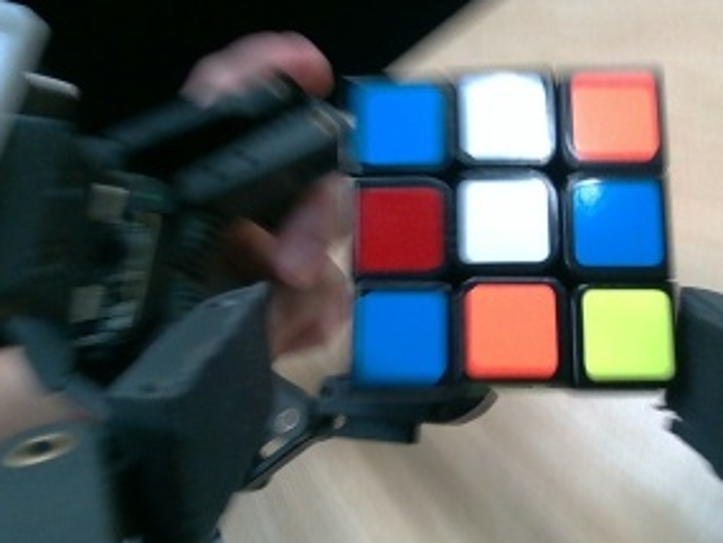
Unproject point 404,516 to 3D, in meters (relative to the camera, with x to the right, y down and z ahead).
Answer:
(0.017, 0.096, 0.213)

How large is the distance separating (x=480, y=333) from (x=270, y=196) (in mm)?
83

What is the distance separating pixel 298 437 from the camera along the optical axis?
131mm

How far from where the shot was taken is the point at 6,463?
0.217 ft

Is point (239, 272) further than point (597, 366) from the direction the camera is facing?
Yes

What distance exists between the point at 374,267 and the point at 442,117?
0.033m

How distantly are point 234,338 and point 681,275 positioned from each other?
206 mm

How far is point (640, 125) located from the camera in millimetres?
102

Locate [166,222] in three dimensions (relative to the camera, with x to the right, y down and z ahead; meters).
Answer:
(-0.053, -0.013, 0.158)

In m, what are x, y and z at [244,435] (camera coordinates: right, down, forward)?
(-0.018, 0.025, 0.088)

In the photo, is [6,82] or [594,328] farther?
[6,82]

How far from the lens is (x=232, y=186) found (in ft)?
0.511

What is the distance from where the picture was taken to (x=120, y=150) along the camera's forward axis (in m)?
0.164

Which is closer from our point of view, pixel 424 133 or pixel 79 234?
pixel 424 133

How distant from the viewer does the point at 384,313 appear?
104 mm

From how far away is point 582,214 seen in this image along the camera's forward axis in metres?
0.102

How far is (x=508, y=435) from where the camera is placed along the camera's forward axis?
21.3 centimetres

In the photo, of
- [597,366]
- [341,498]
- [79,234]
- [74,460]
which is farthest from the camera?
[341,498]

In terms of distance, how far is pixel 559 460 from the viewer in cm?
19.5

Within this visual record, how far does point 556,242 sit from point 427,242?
0.025 meters

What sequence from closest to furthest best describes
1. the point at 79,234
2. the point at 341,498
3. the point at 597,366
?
1. the point at 597,366
2. the point at 79,234
3. the point at 341,498

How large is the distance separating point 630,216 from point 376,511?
0.167 m

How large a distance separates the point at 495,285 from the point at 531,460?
0.126 m
